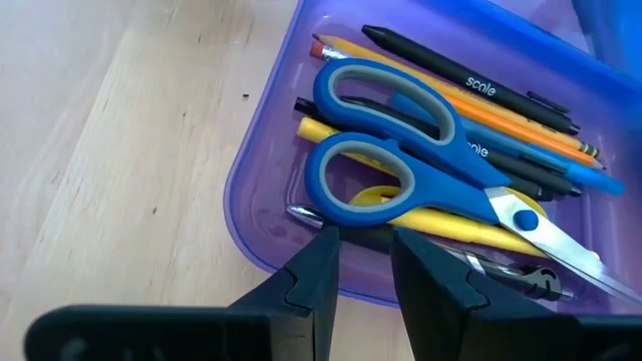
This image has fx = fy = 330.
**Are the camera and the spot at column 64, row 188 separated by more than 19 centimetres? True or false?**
False.

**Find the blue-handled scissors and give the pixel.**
column 421, row 159

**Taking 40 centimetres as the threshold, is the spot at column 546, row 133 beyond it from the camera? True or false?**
False.

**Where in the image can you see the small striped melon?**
Not in this picture.

